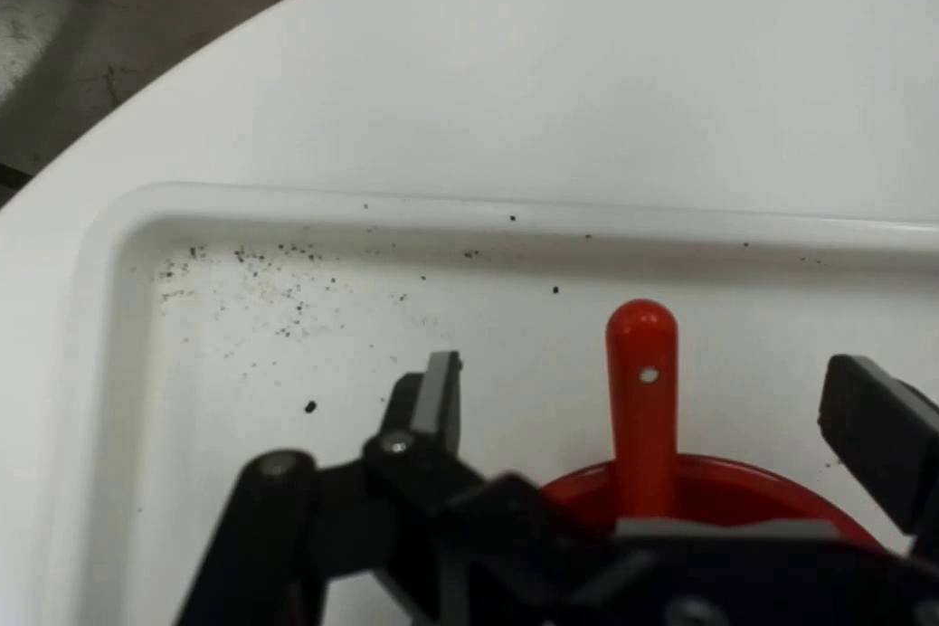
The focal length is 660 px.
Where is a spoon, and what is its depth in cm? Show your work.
Pixel: (642, 410)
Opposite edges: (611, 409), (678, 409)
Size in pixels = 678 - 611 = 67 px
Physical size ~ 1.7 cm
Distance = focal length * physical size / size in pixels = 660 * 1.7 / 67 = 16.7 cm
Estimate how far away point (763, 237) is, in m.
0.231
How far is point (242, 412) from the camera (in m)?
0.240
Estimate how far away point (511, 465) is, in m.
0.242
